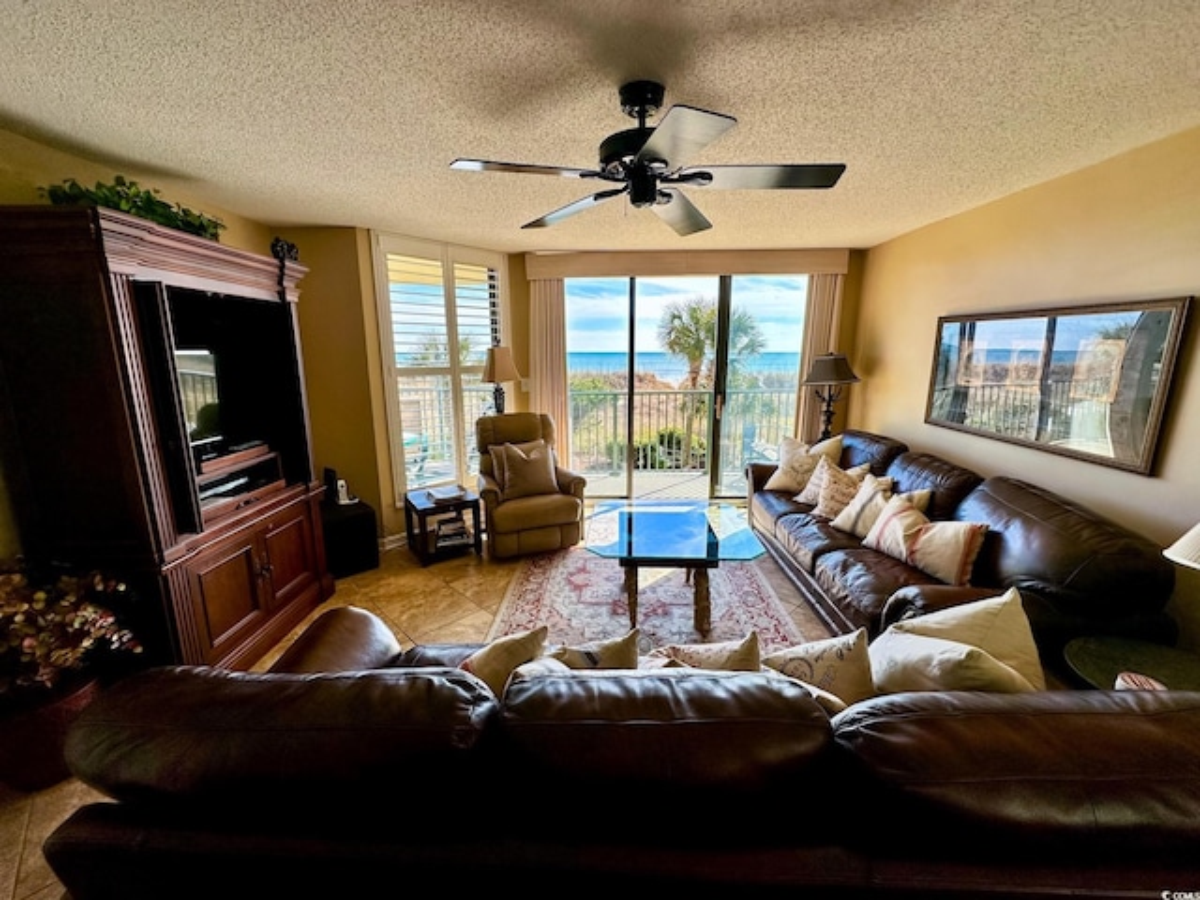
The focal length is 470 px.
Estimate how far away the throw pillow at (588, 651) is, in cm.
124.5
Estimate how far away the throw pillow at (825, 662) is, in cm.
116.5
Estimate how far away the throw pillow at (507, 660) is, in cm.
123.6
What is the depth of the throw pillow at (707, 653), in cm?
120.6
